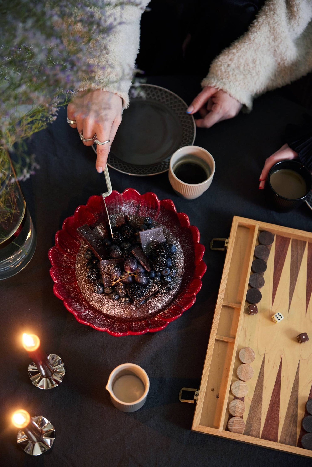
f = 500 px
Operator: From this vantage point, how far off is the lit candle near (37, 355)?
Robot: I'd say 72.6 centimetres.
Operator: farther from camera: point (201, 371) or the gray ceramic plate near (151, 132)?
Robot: The gray ceramic plate near (151, 132) is the more distant one.
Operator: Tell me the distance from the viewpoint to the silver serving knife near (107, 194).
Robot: I'd estimate 85.4 centimetres.
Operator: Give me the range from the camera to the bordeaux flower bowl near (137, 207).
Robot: 89.8 centimetres.
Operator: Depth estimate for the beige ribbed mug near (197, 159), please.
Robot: About 91.1 centimetres.
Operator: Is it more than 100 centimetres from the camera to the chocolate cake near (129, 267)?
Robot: No
